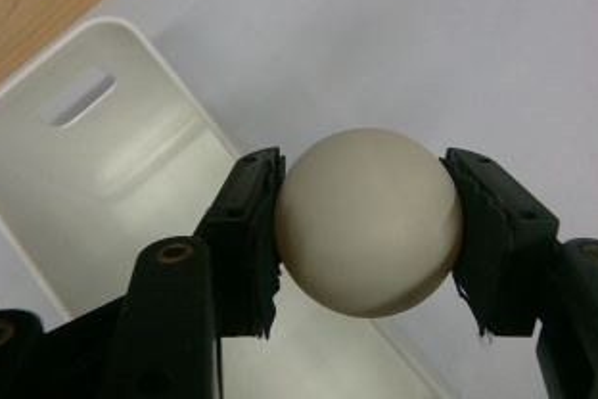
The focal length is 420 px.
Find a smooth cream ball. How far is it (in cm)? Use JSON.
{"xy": [384, 263], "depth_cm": 7.9}
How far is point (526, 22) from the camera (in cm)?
26.4
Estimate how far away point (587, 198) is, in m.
0.243
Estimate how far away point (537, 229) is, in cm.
7.0
